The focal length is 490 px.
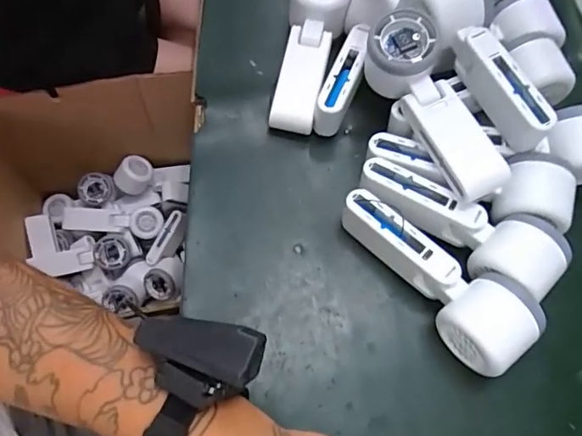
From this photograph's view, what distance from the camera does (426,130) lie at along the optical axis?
405mm

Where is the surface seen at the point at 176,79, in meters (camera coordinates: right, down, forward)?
(-0.167, -0.202, 0.718)

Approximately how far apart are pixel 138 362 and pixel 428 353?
8.41 inches

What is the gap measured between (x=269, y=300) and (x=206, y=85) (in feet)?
0.705

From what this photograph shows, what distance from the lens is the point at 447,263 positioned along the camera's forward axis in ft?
1.200

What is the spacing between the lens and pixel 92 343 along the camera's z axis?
304 millimetres

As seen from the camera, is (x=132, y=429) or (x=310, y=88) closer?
(x=132, y=429)

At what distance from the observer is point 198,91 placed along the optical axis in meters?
0.463

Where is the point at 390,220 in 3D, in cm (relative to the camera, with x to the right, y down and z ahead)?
(7.8, 0.2, 38.4)

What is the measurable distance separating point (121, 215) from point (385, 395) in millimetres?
625

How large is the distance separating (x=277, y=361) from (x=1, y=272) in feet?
0.652

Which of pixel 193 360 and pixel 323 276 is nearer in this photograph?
pixel 193 360

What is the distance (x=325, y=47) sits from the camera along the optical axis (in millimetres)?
458

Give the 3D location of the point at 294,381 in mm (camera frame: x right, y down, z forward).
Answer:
(3, 122, 370)

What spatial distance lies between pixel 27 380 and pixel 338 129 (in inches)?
12.44

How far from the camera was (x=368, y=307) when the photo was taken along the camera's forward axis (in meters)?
0.396

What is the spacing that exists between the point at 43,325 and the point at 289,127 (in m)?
0.257

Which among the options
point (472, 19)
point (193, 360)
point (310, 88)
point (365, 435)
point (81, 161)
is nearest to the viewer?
point (193, 360)

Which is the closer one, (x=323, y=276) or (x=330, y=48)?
(x=323, y=276)

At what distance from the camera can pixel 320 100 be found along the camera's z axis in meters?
0.420

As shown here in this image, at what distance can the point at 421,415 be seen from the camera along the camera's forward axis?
363 millimetres

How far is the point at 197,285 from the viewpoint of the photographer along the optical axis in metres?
0.398

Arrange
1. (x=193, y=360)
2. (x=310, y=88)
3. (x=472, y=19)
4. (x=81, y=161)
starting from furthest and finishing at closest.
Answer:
(x=81, y=161), (x=310, y=88), (x=472, y=19), (x=193, y=360)
